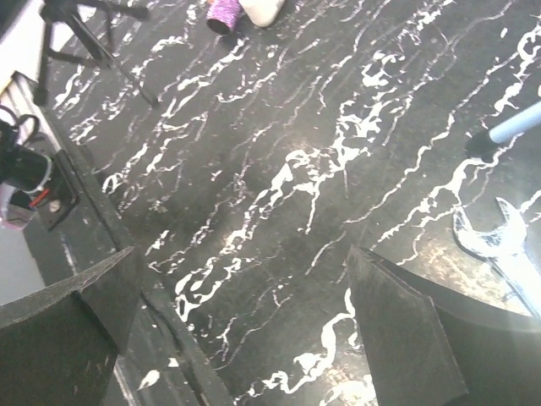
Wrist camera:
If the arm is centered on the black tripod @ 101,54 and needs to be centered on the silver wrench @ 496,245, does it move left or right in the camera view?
right
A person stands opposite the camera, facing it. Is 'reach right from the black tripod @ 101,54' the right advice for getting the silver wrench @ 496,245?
no
